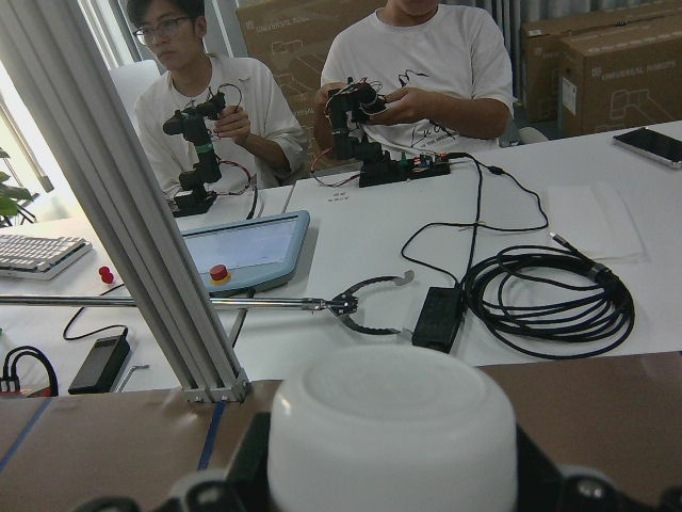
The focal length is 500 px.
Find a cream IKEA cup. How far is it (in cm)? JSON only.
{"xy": [385, 427], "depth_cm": 10.0}
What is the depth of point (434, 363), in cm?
13.1
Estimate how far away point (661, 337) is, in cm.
59.6
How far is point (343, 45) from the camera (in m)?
1.386
